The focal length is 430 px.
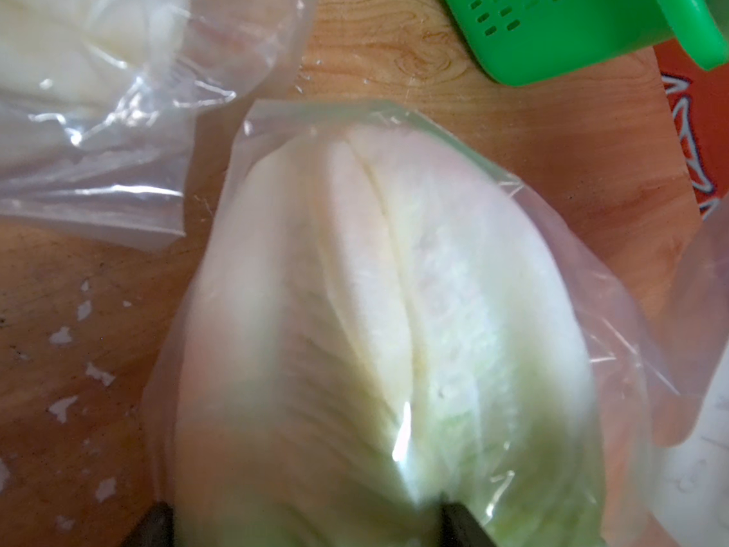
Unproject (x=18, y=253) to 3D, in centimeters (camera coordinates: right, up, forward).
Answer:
(-8.7, 0.5, 9.9)

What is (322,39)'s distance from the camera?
18.1 centimetres

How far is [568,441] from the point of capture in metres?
0.098

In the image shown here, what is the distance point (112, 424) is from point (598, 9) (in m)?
0.239

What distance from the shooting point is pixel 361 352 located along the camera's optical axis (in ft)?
0.249

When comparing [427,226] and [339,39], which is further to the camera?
[339,39]

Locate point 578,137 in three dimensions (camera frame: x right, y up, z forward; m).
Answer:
(0.148, 0.090, 0.329)

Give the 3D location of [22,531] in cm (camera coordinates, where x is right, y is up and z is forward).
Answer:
(-8.0, -5.6, 9.1)

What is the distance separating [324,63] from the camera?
17.9cm

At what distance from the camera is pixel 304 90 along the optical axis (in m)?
0.169

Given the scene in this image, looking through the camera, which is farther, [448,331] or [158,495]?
[158,495]

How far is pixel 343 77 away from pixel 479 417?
14.6 cm

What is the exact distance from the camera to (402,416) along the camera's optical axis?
0.252 ft

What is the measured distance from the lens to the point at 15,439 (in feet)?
0.304

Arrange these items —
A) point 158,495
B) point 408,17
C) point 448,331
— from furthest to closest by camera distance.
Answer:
point 408,17
point 158,495
point 448,331

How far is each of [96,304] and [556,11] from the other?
0.734 ft

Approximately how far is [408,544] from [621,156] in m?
0.381

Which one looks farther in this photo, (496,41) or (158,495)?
(496,41)

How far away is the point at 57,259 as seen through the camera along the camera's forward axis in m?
0.104

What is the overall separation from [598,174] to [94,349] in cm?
34.6

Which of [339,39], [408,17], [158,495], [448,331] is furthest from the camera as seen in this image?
[408,17]

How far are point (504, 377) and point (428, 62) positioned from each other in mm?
181

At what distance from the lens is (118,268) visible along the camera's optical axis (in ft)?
0.374
